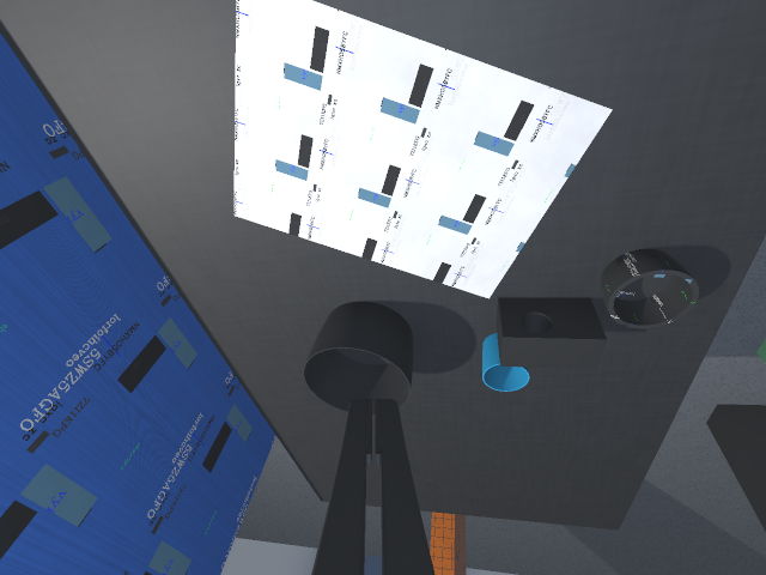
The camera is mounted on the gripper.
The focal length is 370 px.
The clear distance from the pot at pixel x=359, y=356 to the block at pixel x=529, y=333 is 9.9 centimeters.
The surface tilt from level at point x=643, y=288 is 0°.
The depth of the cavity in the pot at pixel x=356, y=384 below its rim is 7.6 centimeters.
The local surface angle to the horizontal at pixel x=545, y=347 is 0°.
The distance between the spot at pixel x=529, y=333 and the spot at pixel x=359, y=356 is 23.8 centimeters.
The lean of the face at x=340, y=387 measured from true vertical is 2°.
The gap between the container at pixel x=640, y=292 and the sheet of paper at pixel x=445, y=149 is 8.4 centimeters.
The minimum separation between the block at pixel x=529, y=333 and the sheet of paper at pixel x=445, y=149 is 0.8 centimeters.
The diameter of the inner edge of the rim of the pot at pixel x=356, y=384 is 12.5 centimeters.
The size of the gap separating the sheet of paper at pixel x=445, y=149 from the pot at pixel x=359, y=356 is 5.9 centimeters.
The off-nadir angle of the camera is 41°.
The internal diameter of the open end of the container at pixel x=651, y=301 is 6.3 centimeters.
